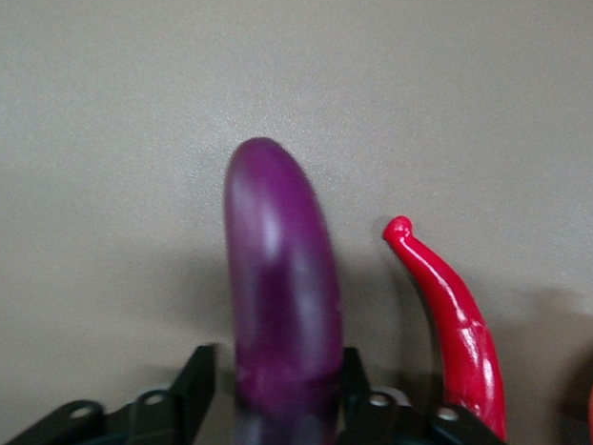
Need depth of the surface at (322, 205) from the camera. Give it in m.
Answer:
It's about 0.159 m away.
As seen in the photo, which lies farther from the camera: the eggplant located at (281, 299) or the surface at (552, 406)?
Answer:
The surface at (552, 406).
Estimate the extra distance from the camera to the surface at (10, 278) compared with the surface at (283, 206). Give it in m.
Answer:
Roughly 0.034 m farther from the camera.
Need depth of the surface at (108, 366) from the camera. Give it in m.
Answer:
0.159 m or so.
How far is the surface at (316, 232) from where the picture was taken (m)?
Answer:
It's about 0.130 m away.
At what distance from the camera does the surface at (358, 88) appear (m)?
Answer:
I'd estimate 0.159 m.
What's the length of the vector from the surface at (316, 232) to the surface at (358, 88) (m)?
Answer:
roughly 0.071 m
